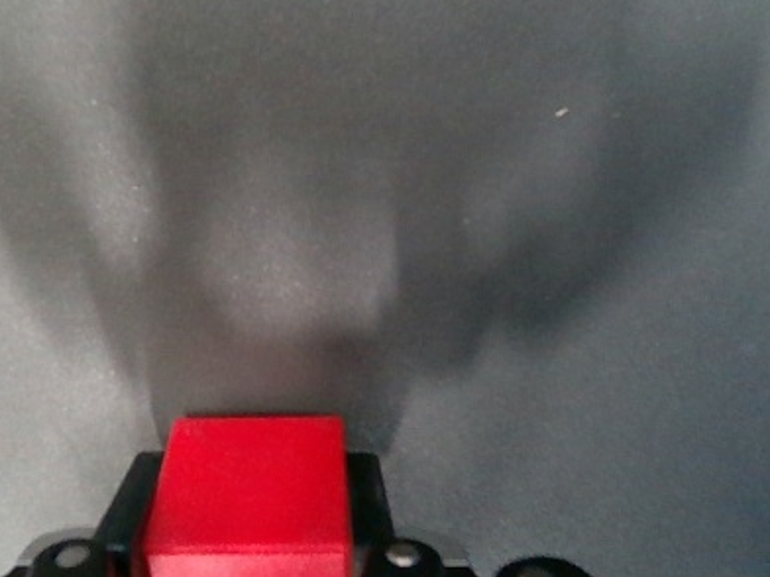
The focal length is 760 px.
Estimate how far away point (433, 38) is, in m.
0.121
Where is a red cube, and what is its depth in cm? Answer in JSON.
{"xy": [246, 548], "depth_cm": 12.1}
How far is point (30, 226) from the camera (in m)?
0.135
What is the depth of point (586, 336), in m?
0.148
